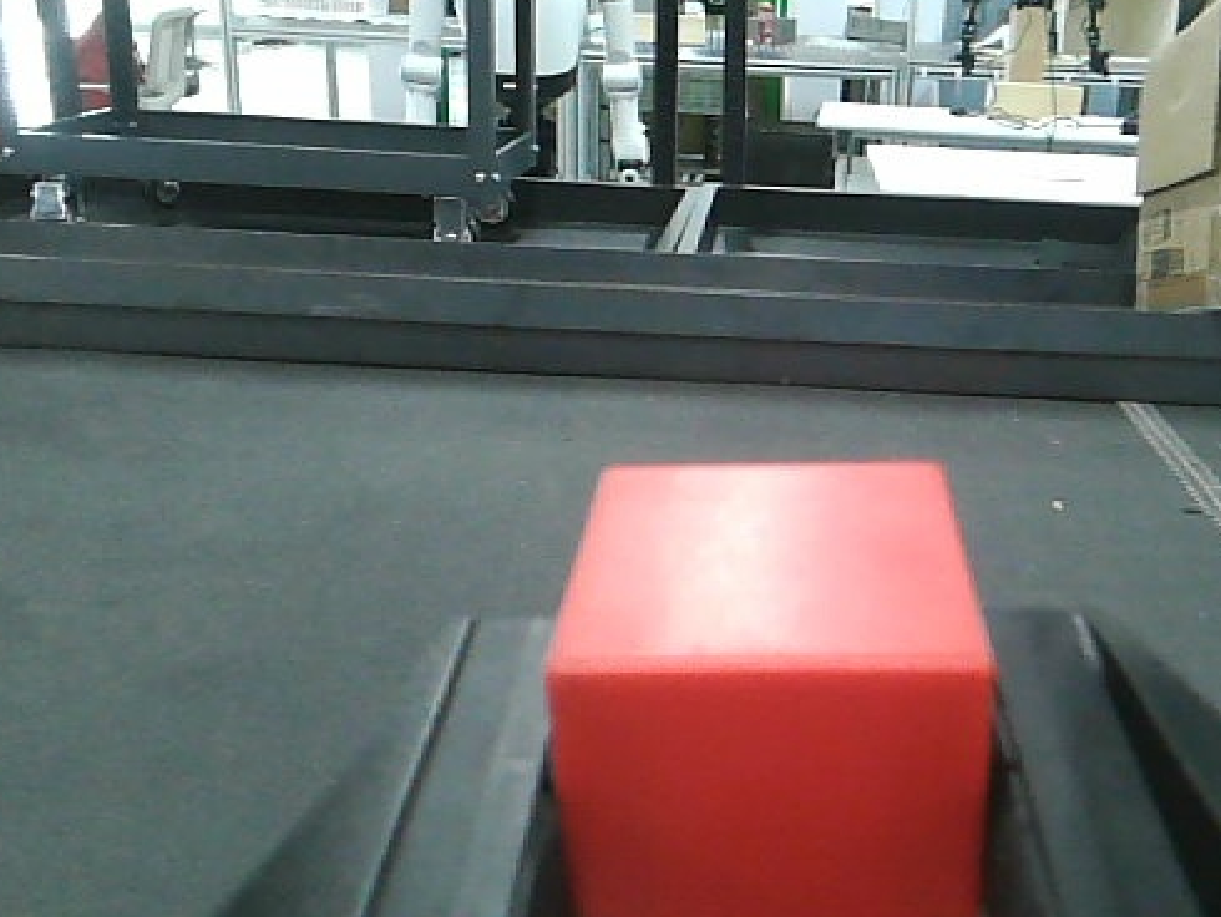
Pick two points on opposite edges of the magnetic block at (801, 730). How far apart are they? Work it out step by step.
True span: about 3.1 cm
Endpoints: (551, 730), (997, 730)
Span in pixels = 997 - 551 = 446 px
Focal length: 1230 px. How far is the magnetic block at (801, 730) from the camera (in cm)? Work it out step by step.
Depth = focal length * true span / span in pixels = 1230 * 3.1 / 446 = 8.5 cm
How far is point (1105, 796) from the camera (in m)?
0.083
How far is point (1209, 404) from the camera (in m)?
0.998
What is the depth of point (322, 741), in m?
0.549
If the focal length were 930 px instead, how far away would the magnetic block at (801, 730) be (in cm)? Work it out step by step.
Depth = focal length * true span / span in pixels = 930 * 3.1 / 446 = 6.5 cm
